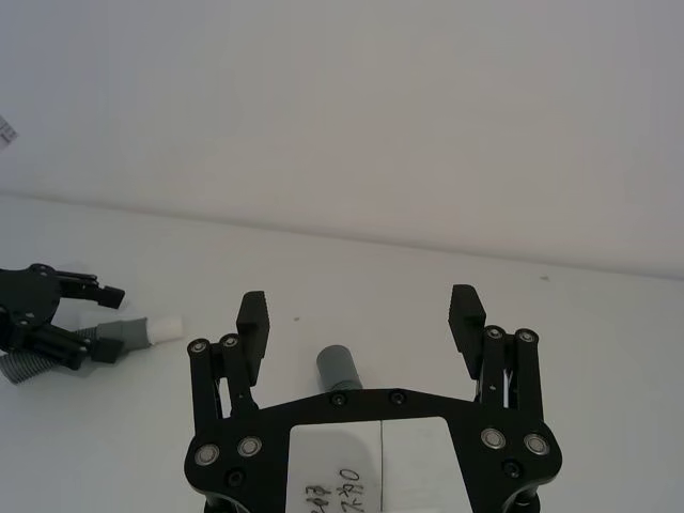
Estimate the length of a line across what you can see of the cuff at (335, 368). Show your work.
Physical span ≈ 2.7 cm
Opposite edges: (318, 370), (355, 366)
Span in the image = √((355 − 318)² + (370 − 366)²) = 37 px
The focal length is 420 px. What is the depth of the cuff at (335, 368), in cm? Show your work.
Distance = focal length × physical span ÷ span in the image = 420 × 2.7 ÷ 37 = 30.6 cm
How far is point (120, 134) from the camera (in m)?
0.476
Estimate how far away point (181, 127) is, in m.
0.458
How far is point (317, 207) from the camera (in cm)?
48.2
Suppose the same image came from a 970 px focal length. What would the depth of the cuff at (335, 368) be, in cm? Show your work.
Distance = focal length × physical span ÷ span in the image = 970 × 2.7 ÷ 37 = 70.8 cm
